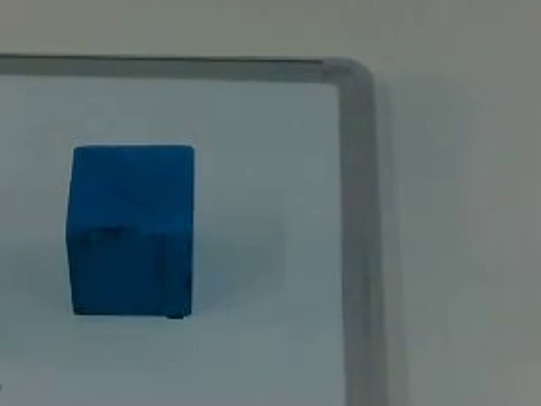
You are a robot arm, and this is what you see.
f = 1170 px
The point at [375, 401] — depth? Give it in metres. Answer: About 0.455 m.
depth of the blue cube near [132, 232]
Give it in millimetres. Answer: About 446 mm.
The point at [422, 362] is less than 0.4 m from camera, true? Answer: no
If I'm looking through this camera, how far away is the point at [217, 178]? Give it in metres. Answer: It's roughly 0.541 m from the lens.
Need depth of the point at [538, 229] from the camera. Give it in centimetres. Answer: Around 52.8 cm.
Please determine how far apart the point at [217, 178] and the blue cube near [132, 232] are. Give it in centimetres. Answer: 10.2 cm
